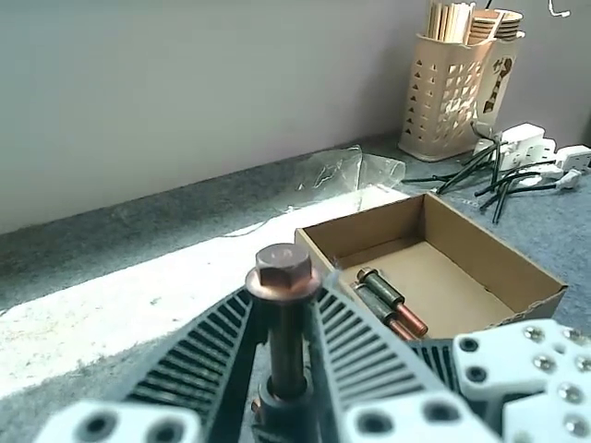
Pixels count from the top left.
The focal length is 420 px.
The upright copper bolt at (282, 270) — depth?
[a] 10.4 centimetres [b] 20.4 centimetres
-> a
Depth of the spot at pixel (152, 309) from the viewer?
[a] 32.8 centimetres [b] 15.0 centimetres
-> a
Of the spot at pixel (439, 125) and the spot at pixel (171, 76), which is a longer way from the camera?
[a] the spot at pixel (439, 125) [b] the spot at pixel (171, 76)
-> a
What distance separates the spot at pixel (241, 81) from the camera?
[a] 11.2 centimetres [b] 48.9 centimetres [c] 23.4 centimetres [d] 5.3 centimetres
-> b
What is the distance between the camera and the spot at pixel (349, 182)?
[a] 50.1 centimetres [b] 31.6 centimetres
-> a
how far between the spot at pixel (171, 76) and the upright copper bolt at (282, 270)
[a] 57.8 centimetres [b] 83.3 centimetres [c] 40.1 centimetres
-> c
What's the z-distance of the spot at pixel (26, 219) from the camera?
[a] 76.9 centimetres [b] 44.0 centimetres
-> b
